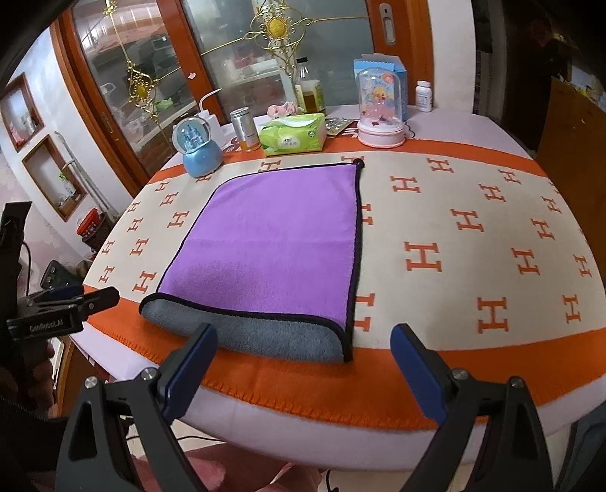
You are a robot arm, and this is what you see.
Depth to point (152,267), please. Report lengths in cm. 35.8 centimeters
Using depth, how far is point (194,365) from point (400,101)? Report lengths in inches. 20.4 inches
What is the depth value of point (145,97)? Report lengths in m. 0.690 meters
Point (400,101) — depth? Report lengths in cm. 35.8 centimeters
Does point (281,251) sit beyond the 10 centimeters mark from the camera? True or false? True
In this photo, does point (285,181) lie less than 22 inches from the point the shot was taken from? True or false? True
